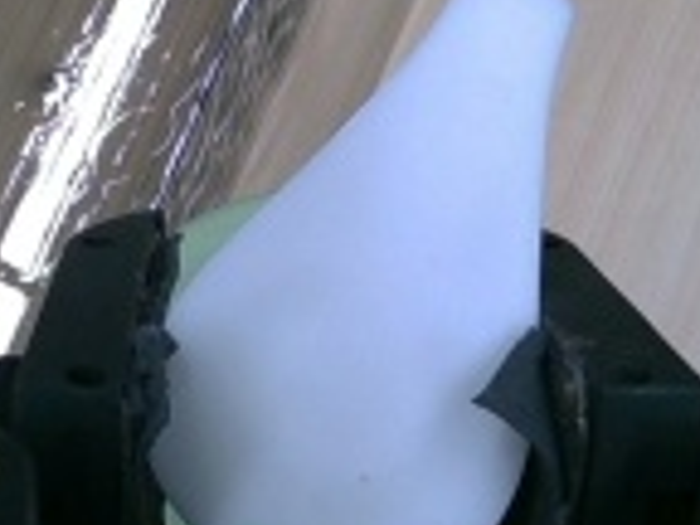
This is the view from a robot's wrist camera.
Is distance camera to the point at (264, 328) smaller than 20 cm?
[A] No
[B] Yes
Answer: B
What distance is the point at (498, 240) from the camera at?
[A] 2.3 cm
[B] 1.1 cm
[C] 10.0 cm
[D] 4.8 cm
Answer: C
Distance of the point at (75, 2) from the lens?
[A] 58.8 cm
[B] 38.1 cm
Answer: B
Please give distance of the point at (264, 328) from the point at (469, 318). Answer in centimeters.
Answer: 1.9 cm
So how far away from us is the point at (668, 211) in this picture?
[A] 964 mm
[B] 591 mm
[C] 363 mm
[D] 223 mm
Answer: C
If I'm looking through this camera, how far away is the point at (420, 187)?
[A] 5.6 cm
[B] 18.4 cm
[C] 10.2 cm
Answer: C
